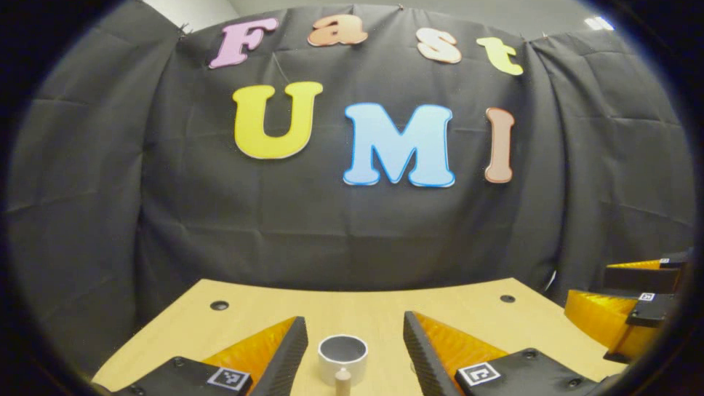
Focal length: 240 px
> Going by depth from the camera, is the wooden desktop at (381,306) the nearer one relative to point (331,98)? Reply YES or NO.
YES
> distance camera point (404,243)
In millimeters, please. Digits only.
776
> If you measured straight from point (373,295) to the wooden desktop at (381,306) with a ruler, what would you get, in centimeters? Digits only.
7.4
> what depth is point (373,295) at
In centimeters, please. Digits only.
66.4
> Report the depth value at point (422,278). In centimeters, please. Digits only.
78.3
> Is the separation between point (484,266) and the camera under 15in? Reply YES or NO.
NO
